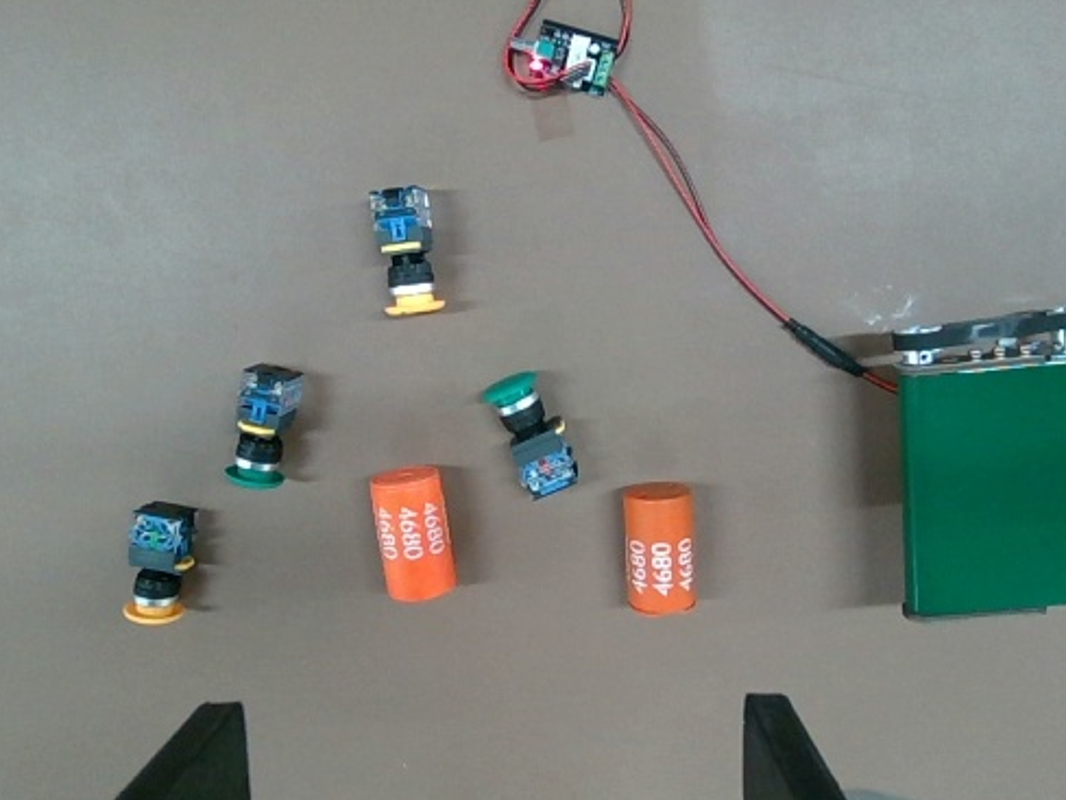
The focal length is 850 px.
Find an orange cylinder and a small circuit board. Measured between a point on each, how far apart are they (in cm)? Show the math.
Orange cylinder: at (408, 500), depth ≈ 54.1 cm
Small circuit board: at (574, 51), depth ≈ 51.9 cm
Gap across the image ≈ 29.8 cm
Depth gap = 54.1 - 51.9 = 2.2 cm
Distance = √(gap across the image² + depth gap²) = √(29.8² + 2.2²) = 29.9 cm
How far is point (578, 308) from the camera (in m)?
0.557
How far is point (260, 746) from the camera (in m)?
0.622
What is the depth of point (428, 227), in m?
0.540
